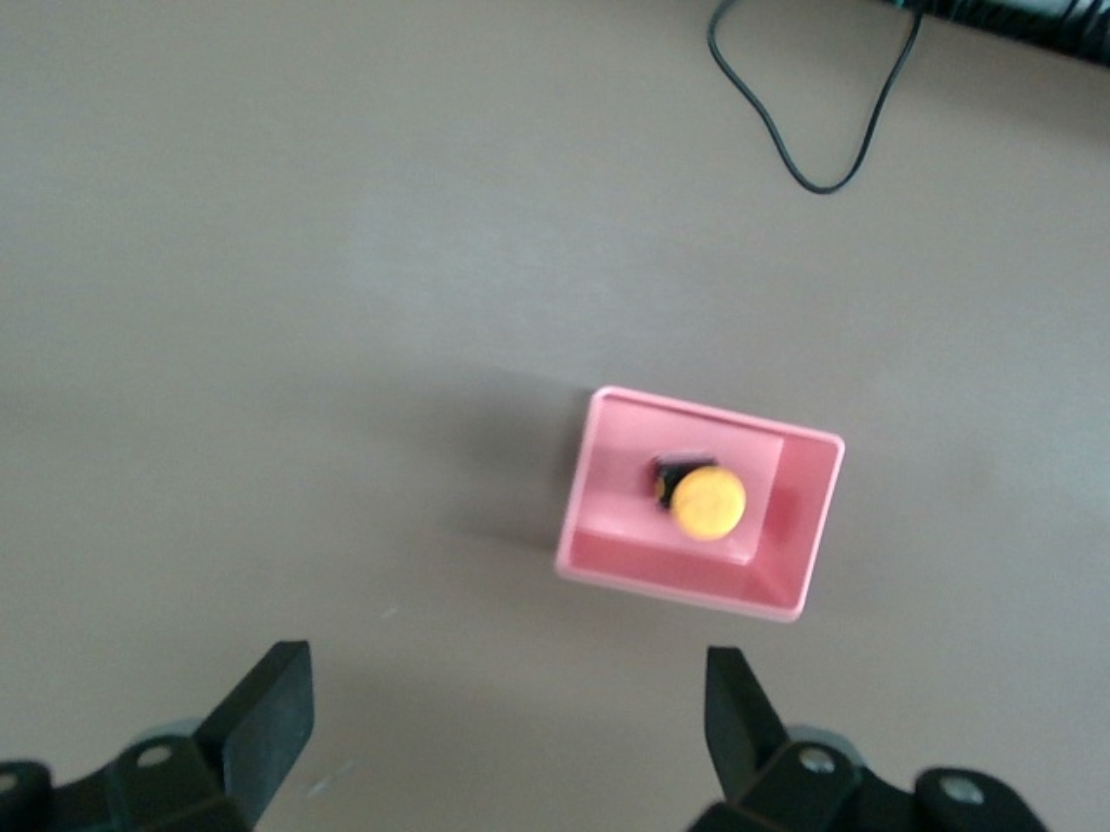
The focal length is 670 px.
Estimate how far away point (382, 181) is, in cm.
41.6
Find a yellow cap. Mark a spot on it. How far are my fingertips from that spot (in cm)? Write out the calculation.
Where the fingertips would meet: at (515, 662), depth ≈ 16.4 cm
Yellow cap: at (711, 498), depth ≈ 36.3 cm
Ahead = object depth − fingertip depth = 36.3 − 16.4 = 19.9 cm
Right of the fingertips ≈ 9.3 cm
Down from the fingertips ≈ -1.7 cm
Straight-line distance = √(ahead² + right² + down²) = √(19.9² + 9.3² + (-1.7)²) = 22.0 cm
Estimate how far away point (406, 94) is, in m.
0.41
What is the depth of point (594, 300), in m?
0.43
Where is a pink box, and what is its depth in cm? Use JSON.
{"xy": [621, 545], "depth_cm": 43.9}
